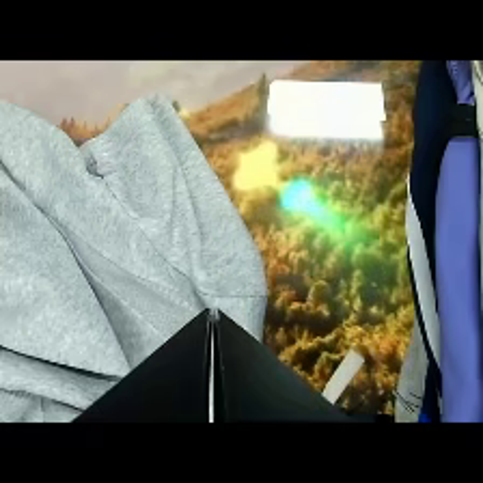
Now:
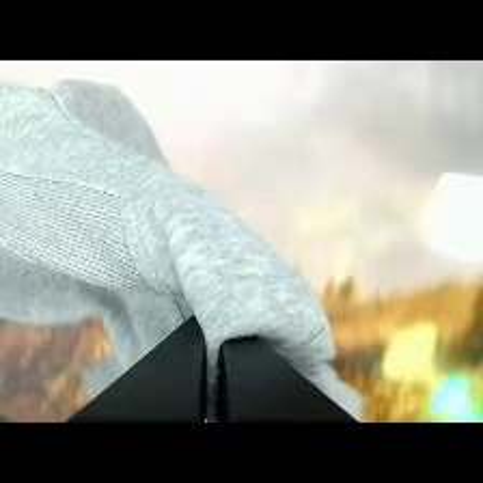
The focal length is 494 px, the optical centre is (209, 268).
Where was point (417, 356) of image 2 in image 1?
[261, 175]
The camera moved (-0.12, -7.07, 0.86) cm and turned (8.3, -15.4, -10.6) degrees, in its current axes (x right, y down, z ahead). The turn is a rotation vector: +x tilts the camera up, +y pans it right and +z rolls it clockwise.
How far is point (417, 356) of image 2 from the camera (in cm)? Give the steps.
Match in image 1: (261, 175)
Lens distortion: small
With the camera's turn undone = (261, 175) rotated by (-8.3, 15.4, 10.6) degrees = (411, 268)
Shift in y = 268 - 356 = -88 px
Pixels from centre = 268 - 268 = 0 px
Depth = (focal length · move down - pixels from centre · move ahead) / shift = (494 · (-7.07) - 0 · 0.86) / (-88) = (-3492.58 - 0) / (-88) = -3492.58 / (-88) = 39.7 cm
